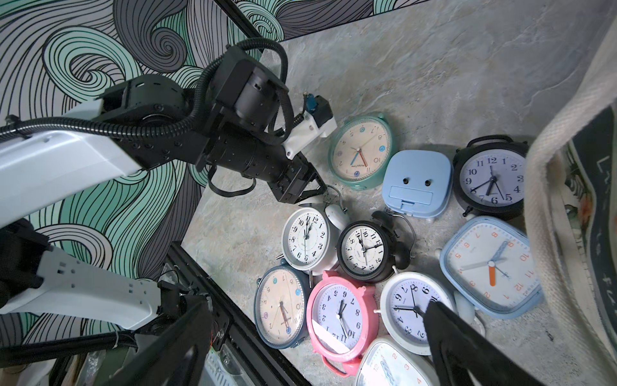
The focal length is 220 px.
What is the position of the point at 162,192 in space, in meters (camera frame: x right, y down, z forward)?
(-0.477, 0.005, 0.680)

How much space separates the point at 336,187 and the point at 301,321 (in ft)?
0.750

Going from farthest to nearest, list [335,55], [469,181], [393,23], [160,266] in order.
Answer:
[160,266], [335,55], [393,23], [469,181]

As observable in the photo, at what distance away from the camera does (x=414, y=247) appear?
1.058 ft

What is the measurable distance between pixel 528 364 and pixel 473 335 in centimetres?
26.6

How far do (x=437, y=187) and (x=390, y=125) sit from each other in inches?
6.15

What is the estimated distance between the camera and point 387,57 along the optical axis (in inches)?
18.15

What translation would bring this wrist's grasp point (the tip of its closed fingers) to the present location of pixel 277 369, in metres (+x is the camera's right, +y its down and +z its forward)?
(-0.066, 0.247, 0.290)

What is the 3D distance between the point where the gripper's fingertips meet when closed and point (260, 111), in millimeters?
198

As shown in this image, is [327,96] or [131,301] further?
[327,96]

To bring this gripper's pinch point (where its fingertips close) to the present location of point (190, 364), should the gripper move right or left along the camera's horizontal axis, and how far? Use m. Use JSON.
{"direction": "left", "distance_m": 0.049}

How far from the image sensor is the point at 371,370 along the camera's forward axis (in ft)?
0.907

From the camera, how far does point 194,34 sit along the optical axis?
656 millimetres

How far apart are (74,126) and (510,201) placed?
0.444 meters

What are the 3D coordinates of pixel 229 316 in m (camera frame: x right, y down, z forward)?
(-0.186, 0.255, 0.472)

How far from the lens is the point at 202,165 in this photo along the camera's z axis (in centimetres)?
24.5

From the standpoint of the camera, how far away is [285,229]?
0.401 meters

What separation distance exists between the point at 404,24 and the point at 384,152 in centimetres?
30.0

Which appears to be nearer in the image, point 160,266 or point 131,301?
point 131,301

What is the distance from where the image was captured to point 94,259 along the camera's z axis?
1.981 ft

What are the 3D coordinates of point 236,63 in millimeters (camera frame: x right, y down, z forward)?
(-74, -113, 206)

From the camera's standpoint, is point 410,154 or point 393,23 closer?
point 410,154

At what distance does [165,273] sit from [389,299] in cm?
69.4

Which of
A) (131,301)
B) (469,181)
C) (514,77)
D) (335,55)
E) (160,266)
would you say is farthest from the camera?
(160,266)

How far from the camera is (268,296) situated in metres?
0.399

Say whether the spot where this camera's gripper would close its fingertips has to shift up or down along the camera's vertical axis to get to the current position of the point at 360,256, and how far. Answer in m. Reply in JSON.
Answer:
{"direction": "down", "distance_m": 0.042}

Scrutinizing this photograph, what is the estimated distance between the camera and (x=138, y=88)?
0.198 meters
